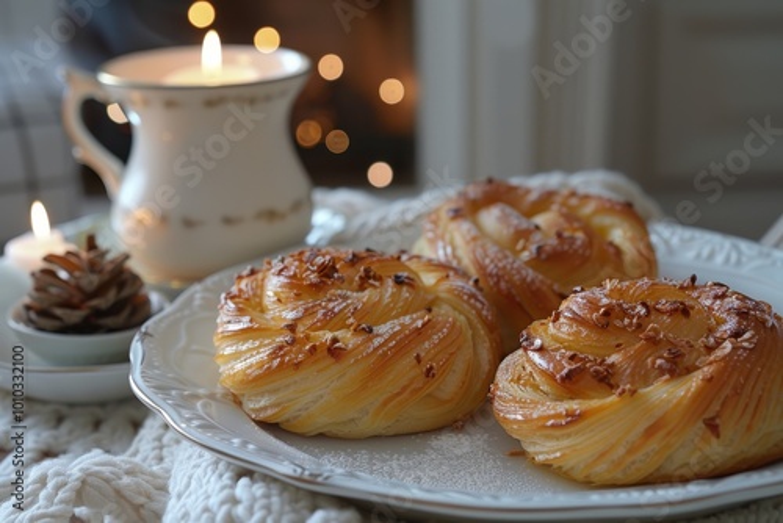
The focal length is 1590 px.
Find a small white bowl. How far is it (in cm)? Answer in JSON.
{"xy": [79, 342], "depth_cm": 68.1}
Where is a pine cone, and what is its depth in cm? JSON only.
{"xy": [86, 293], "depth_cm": 69.2}
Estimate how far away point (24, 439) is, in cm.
65.3
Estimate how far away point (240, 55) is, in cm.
83.4
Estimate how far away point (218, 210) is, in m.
0.771
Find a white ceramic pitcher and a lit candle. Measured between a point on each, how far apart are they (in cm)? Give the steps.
White ceramic pitcher: at (198, 158), depth ≈ 76.3 cm
Lit candle: at (212, 68), depth ≈ 80.8 cm
Gap across the image ≈ 4.9 cm
Depth gap = 80.8 − 76.3 = 4.5 cm
Distance = √(gap across the image² + depth gap²) = √(4.9² + 4.5²) = 6.7 cm
